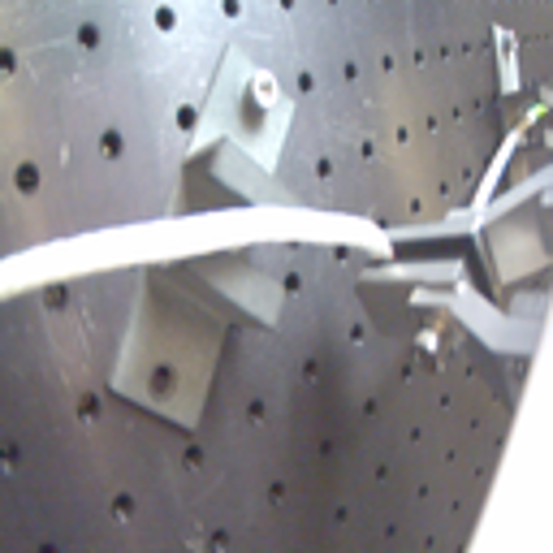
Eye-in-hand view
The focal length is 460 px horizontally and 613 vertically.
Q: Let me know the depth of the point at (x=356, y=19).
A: Approximately 17.9 cm
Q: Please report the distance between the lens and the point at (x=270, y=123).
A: Approximately 14.9 cm
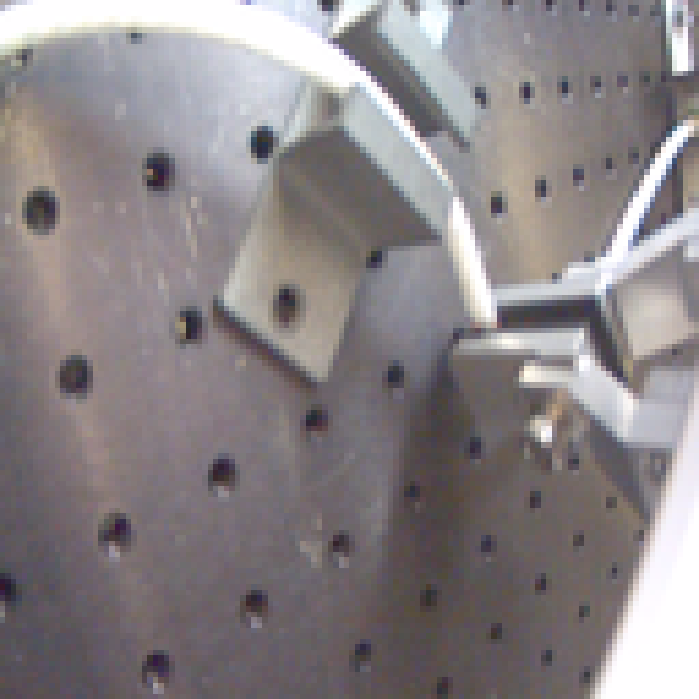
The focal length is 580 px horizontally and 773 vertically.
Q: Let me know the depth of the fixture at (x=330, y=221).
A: Approximately 13.2 cm
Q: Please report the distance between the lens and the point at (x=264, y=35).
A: Approximately 9.7 cm
